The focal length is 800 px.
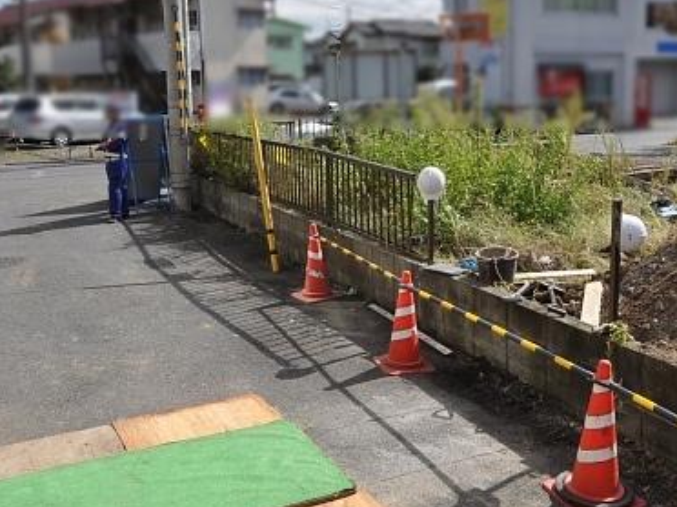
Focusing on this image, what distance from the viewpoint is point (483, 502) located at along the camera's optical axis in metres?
4.22

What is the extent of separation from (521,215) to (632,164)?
245 cm

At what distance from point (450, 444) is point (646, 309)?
166 centimetres

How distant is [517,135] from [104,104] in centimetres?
537

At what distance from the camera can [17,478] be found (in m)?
4.55

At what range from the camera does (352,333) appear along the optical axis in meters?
6.89

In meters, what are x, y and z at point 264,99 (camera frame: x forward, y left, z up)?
(5.19, 0.48, 1.01)

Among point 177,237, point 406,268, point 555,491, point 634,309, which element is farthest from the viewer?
point 177,237

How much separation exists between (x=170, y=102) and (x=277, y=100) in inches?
274

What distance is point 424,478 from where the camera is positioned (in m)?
4.49

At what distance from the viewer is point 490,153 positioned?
27.0 ft

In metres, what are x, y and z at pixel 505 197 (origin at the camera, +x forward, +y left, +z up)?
(7.99, -1.69, 0.57)

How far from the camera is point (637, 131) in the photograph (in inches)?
143

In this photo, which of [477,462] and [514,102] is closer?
[514,102]

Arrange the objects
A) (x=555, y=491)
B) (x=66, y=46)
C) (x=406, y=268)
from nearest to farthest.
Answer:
(x=66, y=46), (x=555, y=491), (x=406, y=268)

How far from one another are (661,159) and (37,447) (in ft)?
26.7

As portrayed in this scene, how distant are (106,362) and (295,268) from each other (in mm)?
3061

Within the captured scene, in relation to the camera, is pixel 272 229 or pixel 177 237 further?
pixel 177 237

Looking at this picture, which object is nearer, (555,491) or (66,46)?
(66,46)

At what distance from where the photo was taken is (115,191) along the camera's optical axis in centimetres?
1208

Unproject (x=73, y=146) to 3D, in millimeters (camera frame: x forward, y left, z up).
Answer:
(4788, 1559, 639)

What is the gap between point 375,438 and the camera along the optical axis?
4.98 m

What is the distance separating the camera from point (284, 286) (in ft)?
27.7
